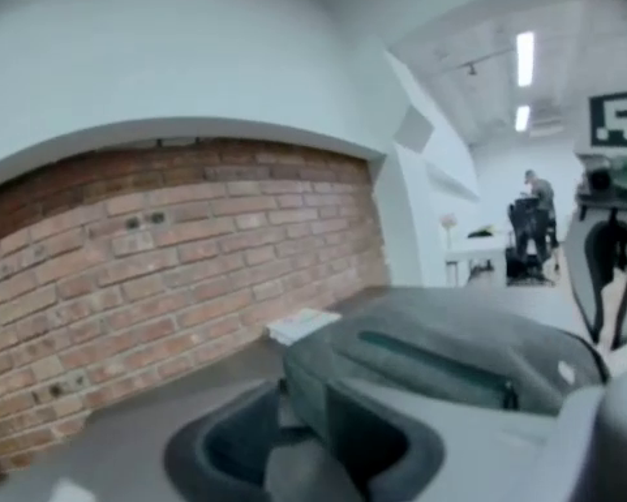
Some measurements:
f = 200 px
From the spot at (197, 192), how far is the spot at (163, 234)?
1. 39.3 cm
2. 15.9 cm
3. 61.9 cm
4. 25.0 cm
2
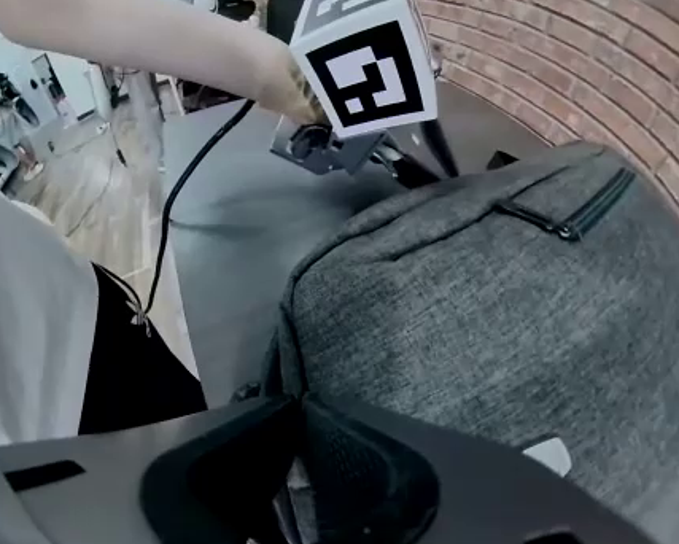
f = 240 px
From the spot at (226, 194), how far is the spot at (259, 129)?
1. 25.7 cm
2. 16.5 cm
2
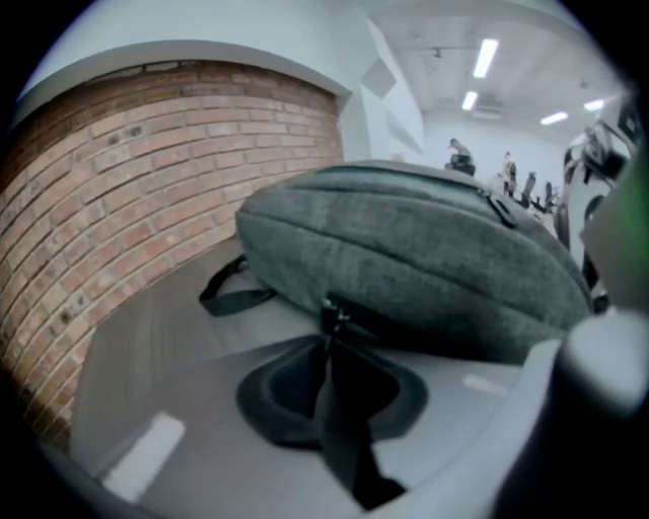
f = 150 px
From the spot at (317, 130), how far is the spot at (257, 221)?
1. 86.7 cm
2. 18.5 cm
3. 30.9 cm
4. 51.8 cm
1
